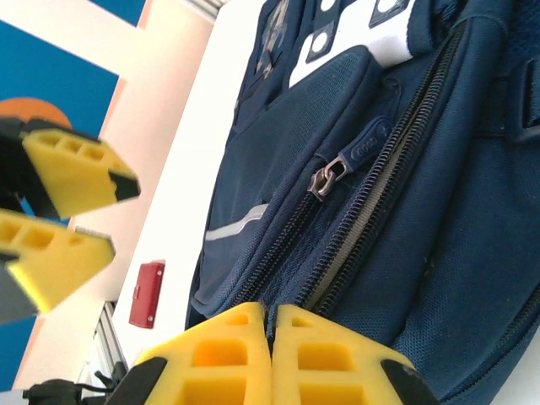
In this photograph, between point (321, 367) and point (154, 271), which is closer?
point (321, 367)

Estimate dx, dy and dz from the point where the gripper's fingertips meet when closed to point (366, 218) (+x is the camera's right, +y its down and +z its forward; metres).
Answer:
(0.030, -0.028, 0.013)

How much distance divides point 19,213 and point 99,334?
2.138ft

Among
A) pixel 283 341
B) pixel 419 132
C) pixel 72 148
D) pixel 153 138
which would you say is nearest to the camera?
pixel 283 341

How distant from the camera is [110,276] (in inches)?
29.91

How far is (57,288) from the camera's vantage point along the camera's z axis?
0.472 ft

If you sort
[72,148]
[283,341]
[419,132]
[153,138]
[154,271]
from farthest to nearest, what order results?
1. [153,138]
2. [154,271]
3. [72,148]
4. [419,132]
5. [283,341]

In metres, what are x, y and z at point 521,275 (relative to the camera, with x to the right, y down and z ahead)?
(0.089, 0.026, 0.115)

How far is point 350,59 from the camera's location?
0.517 ft

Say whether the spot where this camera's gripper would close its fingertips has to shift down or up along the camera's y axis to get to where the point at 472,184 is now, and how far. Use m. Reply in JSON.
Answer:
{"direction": "up", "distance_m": 0.040}

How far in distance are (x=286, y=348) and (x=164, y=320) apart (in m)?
0.486

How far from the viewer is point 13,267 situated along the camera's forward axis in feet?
0.419

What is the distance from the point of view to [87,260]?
149mm

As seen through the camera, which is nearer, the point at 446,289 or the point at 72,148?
the point at 446,289

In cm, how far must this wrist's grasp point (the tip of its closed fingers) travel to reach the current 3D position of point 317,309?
1.5

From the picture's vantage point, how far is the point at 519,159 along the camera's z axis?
118 mm

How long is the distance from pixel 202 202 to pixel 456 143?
430 mm

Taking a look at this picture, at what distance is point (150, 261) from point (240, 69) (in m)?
0.378

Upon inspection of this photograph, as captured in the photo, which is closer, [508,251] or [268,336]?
[268,336]

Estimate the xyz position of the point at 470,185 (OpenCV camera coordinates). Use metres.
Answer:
(0.074, -0.006, 0.121)

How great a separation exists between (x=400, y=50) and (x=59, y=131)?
18.9 cm

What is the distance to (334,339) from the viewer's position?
7.1cm

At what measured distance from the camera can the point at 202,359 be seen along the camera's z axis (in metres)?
0.069

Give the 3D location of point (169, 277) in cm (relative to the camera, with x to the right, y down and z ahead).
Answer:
(-15.9, 12.0, 53.0)

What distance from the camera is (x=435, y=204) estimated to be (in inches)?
4.39

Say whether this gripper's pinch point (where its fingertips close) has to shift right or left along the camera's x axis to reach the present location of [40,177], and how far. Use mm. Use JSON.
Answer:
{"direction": "left", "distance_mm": 132}
